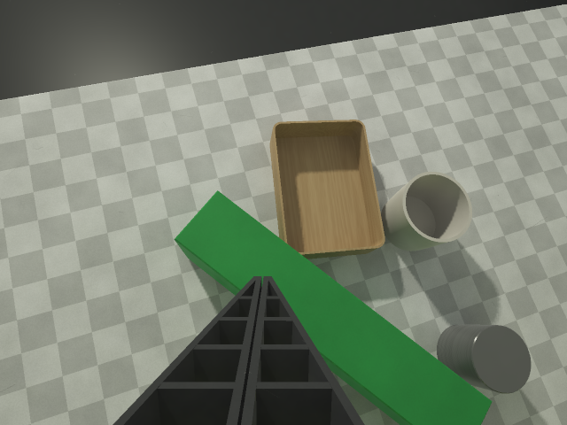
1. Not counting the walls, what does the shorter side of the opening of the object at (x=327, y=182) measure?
roughly 6.8 centimetres
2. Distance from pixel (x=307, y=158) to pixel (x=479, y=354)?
roughly 18.1 centimetres
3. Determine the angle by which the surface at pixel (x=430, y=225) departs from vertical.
roughly 89 deg
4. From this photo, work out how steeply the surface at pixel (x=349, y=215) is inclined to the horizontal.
roughly 0 deg
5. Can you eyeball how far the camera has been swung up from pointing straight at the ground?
roughly 17 deg
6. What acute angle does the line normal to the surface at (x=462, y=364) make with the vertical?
roughly 90 deg
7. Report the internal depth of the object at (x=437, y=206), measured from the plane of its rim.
roughly 4.2 centimetres
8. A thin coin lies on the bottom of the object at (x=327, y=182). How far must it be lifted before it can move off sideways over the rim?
roughly 2.4 centimetres
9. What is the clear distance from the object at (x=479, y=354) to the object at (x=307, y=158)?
roughly 7.9 centimetres
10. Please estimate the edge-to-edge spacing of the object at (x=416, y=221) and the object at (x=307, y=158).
roughly 0.8 centimetres
